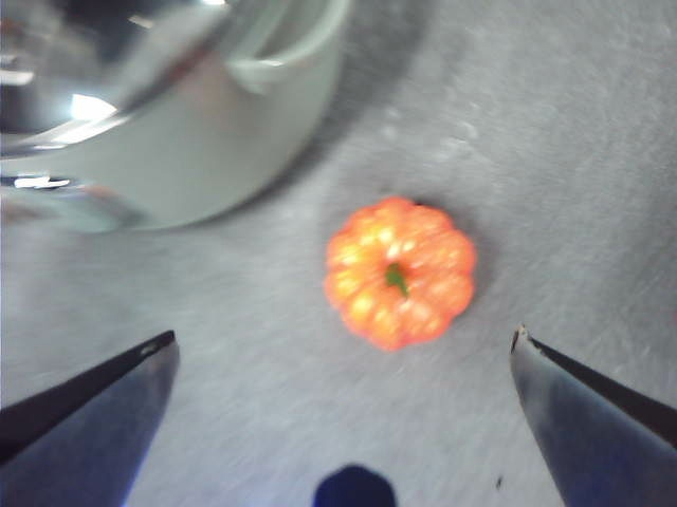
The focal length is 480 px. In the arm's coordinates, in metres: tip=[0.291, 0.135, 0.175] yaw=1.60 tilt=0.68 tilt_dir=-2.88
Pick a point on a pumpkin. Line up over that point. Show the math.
Pumpkin: at (401, 270)
Spot straight below the gripper: (392, 370)
Gap right in the image ≈ 0.009 m
Gap up in the image ≈ 0.049 m
Image right, in the arm's axes = (cos(yaw), sin(yaw)) = (cos(1.60), sin(1.60)) = (-0.029, 1.000)
Image up, in the arm's axes = (-sin(yaw), cos(yaw)) = (-1.000, -0.029)
Move = gap right × image right + gap up × image up = 0.009 × (-0.029, 1.000) + 0.049 × (-1.000, -0.029) = (-0.049, 0.008) m
Goal = tip + move = (0.291, 0.135) + (-0.049, 0.008) = (0.242, 0.143) m
Distance to move = √((-0.049)² + 0.008²) = 0.050 m
Already lined up (within 0.02 m)? 0.050 ≥ 0.02, so no
